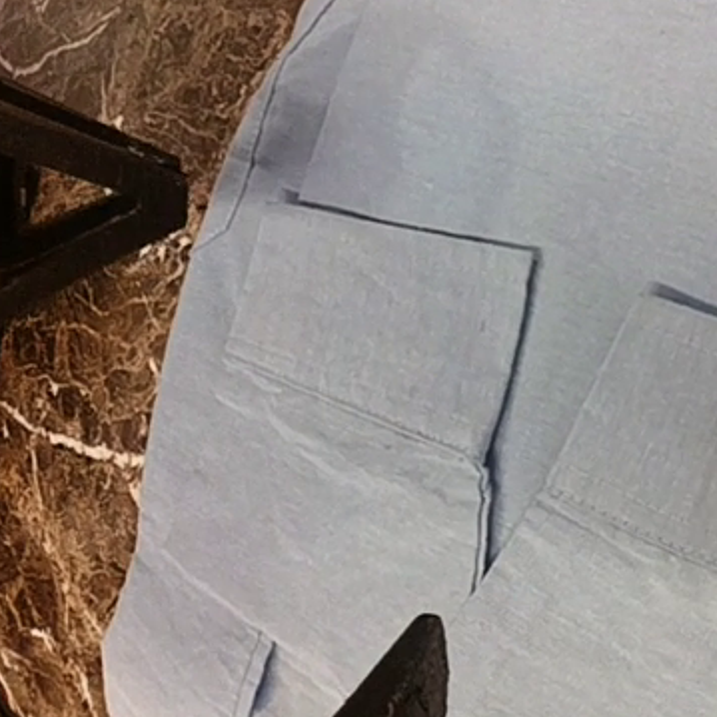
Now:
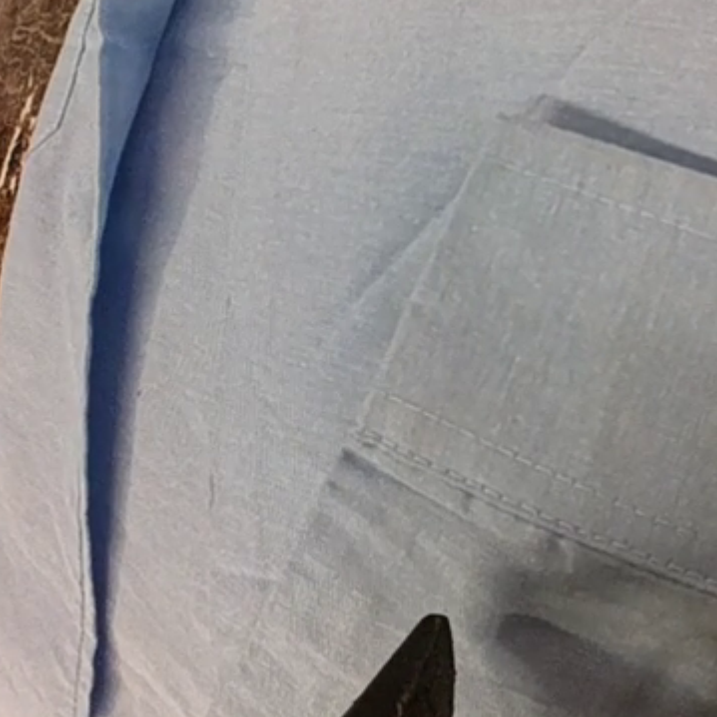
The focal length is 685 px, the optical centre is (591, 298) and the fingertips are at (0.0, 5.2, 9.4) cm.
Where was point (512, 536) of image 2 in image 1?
[641, 553]
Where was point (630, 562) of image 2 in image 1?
[713, 570]
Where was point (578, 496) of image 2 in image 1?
[684, 529]
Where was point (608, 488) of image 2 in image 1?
[702, 524]
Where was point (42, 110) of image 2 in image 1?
[206, 210]
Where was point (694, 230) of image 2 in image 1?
out of view
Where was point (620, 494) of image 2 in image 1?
[710, 527]
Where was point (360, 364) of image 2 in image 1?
[545, 444]
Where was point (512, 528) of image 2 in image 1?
[642, 548]
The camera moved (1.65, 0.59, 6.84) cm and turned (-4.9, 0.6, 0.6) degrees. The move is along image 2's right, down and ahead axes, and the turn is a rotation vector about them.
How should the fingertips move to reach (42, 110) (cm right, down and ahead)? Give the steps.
Same point in image 1: (206, 210)
Lens distortion: too large to triangulate
Depth by eye ≈ 17.6 cm
Right of the camera ≈ -18.8 cm
Down from the camera ≈ -6.4 cm
From the fingertips = (right, down, depth) − fingertips = (-18.8, -6.4, 17.6) − (0.0, 5.2, 9.4) = (-18.8, -11.6, 8.2) cm
Would the fingertips close on that exact spot? no
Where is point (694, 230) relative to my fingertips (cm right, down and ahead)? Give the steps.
Same point in image 1: out of view, so can't triangulate
Depth by eye ≈ 10.3 cm
Right of the camera = (x − centre x) × depth / focal length = (694 − 591) × 10.3 / 685 = 1.5 cm
Down from the camera = (y − centre y) × depth / focal length = (230 − 298) × 10.3 / 685 = -1.0 cm
From the fingertips = (right, down, depth) − fingertips = (1.5, -1.0, 10.3) − (0.0, 5.2, 9.4) = (1.5, -6.2, 0.9) cm
Would the fingertips close on that exact spot? no
